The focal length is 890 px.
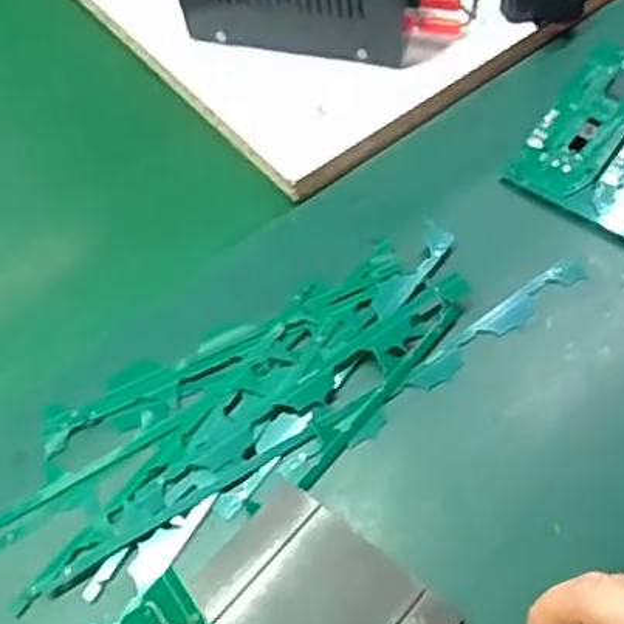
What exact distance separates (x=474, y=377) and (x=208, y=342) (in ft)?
0.435

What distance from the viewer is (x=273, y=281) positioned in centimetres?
47.4

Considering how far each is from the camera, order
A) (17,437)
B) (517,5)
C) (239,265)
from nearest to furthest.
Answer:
(17,437), (239,265), (517,5)

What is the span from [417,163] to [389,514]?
207mm

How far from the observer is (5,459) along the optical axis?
1.420 feet

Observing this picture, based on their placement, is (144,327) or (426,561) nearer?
(426,561)

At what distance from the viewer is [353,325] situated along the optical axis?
0.451m

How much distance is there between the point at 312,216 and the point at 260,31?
12.8cm

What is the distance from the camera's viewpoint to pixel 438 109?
52.1 cm

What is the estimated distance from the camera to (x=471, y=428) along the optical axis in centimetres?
41.6

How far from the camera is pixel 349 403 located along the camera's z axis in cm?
42.6

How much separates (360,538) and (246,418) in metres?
0.083

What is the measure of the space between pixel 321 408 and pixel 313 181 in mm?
145

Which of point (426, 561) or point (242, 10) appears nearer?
point (426, 561)

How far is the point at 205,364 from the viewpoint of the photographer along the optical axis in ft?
1.460

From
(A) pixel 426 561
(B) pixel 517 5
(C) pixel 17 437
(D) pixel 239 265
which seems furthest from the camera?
(B) pixel 517 5

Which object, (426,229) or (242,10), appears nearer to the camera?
(426,229)

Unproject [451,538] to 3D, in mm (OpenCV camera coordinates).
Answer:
(62, 101, 385)

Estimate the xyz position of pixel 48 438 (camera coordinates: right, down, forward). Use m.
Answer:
(-0.124, 0.062, 0.437)

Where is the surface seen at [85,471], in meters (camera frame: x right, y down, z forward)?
(-0.105, 0.076, 0.425)

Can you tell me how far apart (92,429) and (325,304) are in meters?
0.129

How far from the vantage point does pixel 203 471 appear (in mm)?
414

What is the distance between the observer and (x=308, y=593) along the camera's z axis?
1.210 ft
